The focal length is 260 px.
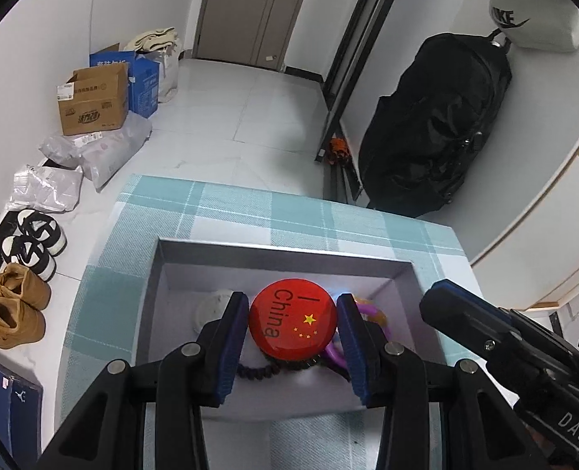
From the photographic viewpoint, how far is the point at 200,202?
0.787 ft

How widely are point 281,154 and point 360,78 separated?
570 mm

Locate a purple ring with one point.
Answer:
(369, 311)

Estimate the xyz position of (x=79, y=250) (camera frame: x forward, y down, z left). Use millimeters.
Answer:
(552, 41, 598)

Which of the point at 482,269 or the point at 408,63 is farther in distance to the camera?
the point at 408,63

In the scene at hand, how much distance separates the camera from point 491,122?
326 mm

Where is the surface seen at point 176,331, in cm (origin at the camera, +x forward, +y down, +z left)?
(15.7, 6.6, 7.9)

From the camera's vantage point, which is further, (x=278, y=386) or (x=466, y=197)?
(x=466, y=197)

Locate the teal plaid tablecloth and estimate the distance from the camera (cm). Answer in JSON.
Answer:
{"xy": [225, 208], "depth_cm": 24.4}

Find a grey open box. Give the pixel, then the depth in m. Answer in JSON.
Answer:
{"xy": [283, 255], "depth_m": 0.157}

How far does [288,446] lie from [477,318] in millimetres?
138

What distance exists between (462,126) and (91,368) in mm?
556

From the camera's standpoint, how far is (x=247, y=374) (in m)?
0.15

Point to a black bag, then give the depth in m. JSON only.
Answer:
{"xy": [437, 121], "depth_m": 0.362}

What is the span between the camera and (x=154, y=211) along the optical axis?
0.22 metres

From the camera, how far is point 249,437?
125 mm

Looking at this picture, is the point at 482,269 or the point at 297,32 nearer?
the point at 482,269

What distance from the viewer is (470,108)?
0.31 metres

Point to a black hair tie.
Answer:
(255,371)

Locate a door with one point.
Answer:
[254, 4]

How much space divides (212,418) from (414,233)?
29.9 cm

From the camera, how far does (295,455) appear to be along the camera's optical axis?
122 mm

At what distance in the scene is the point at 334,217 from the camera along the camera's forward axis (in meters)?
0.28
